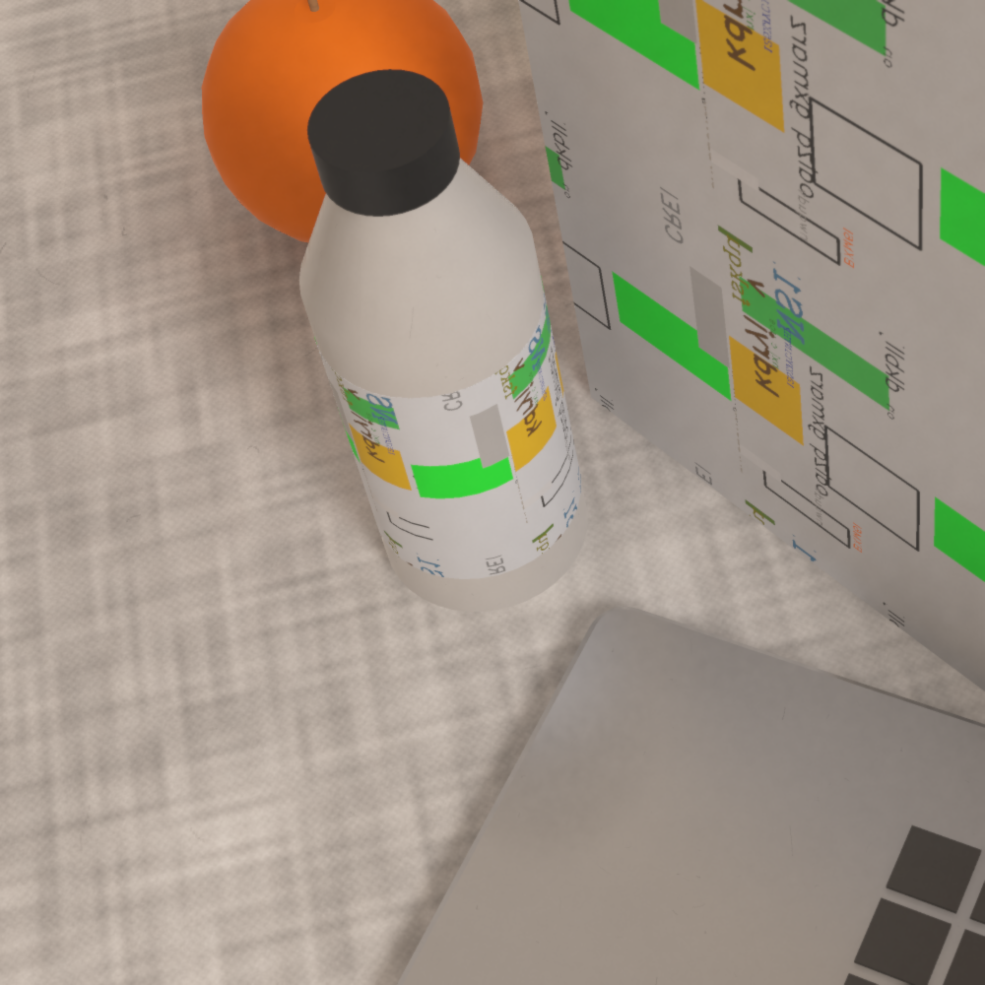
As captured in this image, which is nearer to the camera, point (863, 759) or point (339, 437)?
point (863, 759)

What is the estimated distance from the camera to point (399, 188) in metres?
0.447

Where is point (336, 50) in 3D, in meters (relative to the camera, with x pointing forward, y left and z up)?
(0.578, 0.041, 0.117)

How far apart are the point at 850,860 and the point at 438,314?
151 mm

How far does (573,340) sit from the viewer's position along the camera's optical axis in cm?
59.9

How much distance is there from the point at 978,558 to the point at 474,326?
12.1 centimetres

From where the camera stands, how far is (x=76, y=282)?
64.1 centimetres

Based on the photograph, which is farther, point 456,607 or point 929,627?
point 456,607

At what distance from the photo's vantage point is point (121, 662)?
21.99 inches

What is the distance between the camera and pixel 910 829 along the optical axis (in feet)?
1.587

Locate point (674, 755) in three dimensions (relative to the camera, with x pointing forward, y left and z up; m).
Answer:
(0.505, -0.042, -0.061)

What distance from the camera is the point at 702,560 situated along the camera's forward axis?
1.805 ft

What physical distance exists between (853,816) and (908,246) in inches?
5.47

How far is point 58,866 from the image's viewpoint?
20.71 inches

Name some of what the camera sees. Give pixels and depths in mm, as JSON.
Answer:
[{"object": "bottle", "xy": [439, 351], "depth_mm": 470}]

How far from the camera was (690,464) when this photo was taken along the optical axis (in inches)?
22.16

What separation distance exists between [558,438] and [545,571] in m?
0.042

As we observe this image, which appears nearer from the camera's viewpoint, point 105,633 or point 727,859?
point 727,859
